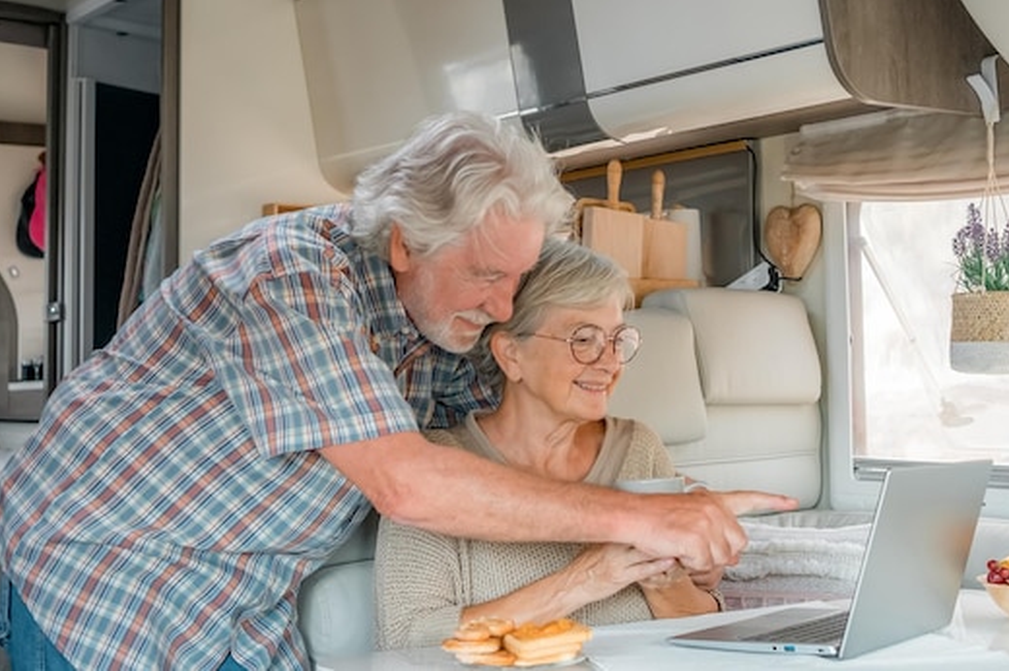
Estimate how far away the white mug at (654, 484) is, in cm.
181.4
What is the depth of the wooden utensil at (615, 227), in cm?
318.8
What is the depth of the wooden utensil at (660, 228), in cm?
335.0
